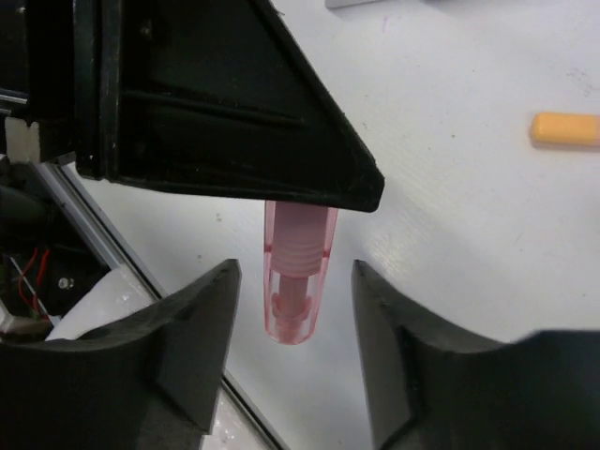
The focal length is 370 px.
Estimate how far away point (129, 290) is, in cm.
33.8
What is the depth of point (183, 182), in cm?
10.3
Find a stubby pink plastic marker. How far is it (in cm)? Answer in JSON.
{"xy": [298, 230], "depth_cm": 13.0}
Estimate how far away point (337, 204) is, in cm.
12.0
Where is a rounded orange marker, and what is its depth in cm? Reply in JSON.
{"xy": [550, 127], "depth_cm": 28.4}
